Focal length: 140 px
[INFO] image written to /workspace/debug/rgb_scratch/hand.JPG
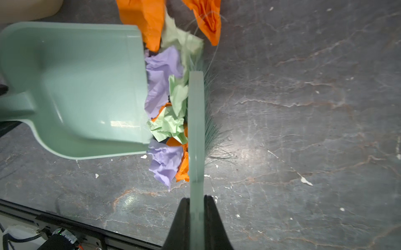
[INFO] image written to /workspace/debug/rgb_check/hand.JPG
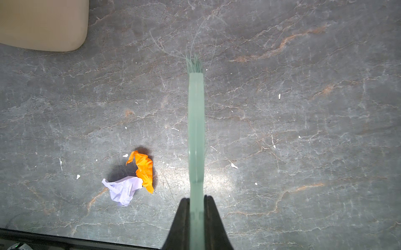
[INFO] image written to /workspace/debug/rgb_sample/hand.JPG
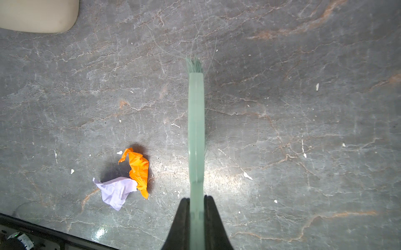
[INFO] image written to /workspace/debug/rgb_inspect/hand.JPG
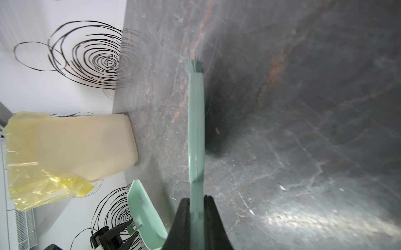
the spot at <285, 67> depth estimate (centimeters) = 10.6
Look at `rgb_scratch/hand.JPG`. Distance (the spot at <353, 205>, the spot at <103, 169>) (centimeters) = 36.2
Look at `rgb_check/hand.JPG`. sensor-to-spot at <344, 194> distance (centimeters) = 26.9
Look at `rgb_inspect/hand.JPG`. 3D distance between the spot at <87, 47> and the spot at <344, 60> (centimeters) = 63.4
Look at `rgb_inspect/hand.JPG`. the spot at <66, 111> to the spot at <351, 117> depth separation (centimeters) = 65.2
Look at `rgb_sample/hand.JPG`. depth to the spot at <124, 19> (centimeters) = 22.4
